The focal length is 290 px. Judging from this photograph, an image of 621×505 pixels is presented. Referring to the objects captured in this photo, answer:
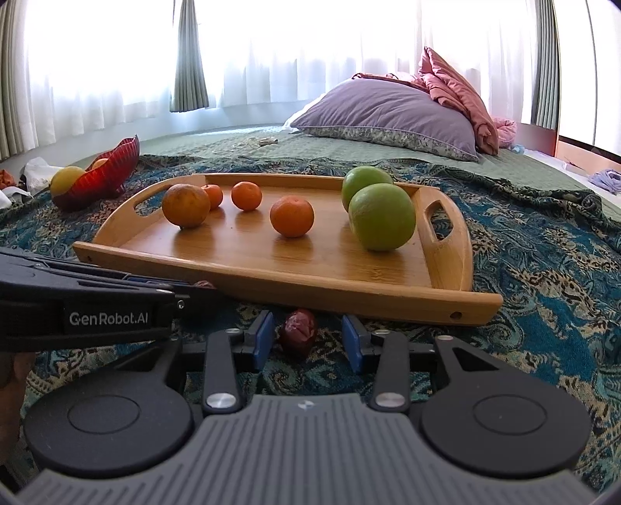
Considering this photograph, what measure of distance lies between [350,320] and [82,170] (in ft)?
1.89

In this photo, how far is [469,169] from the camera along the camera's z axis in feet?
2.06

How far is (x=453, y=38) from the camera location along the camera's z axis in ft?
3.73

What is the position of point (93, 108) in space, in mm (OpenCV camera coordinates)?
(-997, -647, 963)

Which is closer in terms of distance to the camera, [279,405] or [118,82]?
[279,405]

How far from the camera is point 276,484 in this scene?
0.04 meters

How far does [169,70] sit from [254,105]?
2.035 feet

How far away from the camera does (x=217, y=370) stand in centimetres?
6.9

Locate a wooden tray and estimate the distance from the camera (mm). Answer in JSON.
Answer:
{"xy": [295, 288], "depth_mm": 176}

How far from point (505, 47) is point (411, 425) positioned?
6.181ft

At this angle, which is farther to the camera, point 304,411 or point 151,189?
point 151,189

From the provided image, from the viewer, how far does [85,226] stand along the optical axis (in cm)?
32.4

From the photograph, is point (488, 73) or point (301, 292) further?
point (488, 73)

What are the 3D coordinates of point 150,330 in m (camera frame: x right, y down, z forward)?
(-0.058, 0.030, 0.092)

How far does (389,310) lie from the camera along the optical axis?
0.17 metres

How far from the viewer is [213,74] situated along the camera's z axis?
5.004 ft

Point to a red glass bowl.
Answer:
[105,173]

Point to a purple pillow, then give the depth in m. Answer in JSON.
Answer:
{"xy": [388, 113], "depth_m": 0.837}

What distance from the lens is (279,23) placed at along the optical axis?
1321mm

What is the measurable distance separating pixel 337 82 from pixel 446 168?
1.24 m
